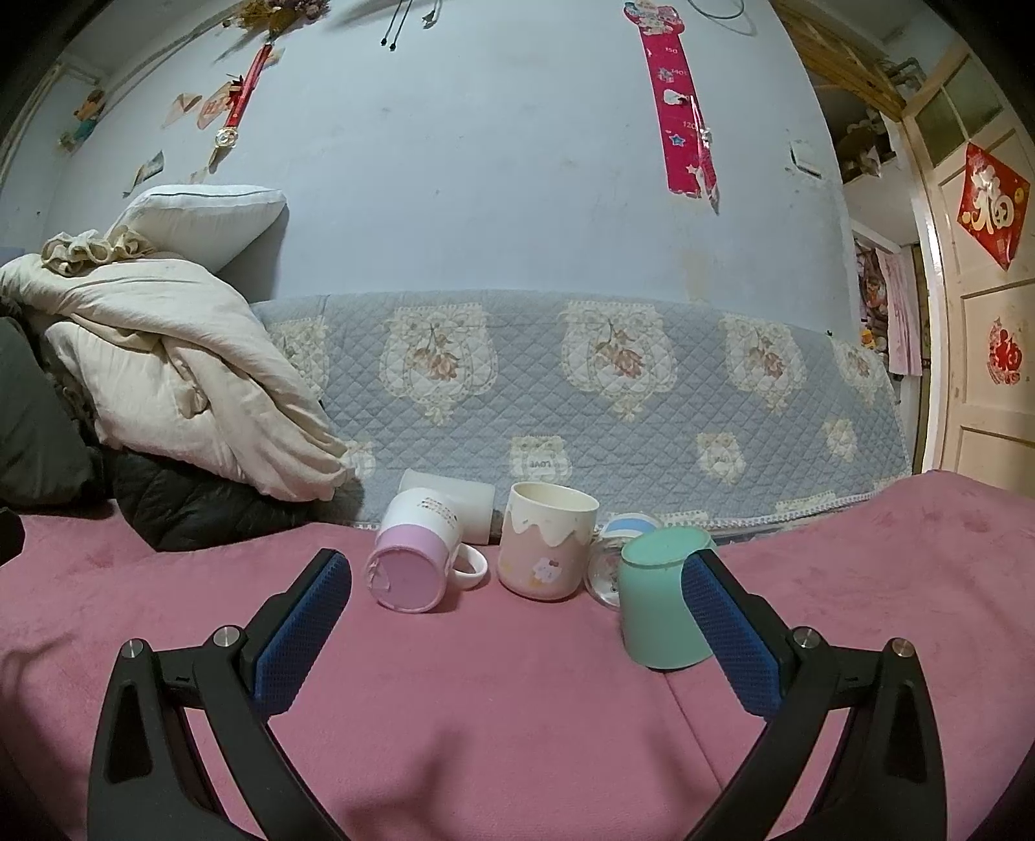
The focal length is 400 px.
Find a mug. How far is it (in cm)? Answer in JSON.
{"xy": [548, 521], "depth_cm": 32.4}
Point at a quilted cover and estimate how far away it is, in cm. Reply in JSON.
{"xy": [684, 413], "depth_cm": 59.8}
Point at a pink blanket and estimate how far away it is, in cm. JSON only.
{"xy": [490, 717], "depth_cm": 18.8}
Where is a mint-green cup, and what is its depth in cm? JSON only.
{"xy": [663, 634], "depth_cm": 25.0}
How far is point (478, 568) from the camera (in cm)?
36.8
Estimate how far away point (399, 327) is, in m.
0.628
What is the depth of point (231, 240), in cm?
57.2
